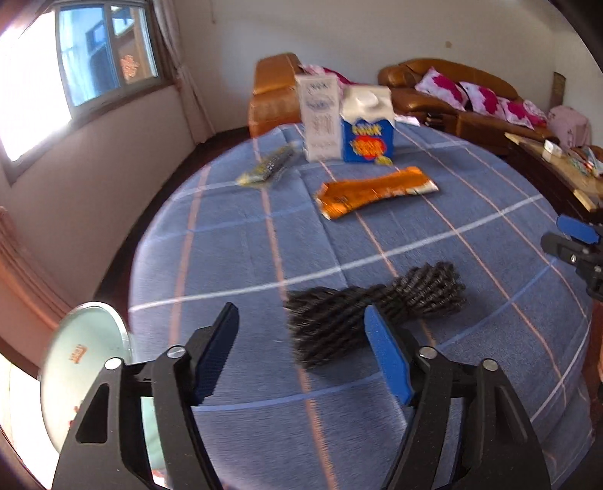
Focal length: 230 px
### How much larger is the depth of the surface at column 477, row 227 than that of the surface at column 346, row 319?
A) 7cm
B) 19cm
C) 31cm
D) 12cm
A)

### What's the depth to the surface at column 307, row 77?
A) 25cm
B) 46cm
A)

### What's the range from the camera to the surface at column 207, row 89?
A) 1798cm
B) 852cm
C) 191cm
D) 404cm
C)

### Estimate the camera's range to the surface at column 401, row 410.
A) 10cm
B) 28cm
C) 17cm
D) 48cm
A)

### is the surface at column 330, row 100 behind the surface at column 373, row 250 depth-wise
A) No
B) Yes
B)

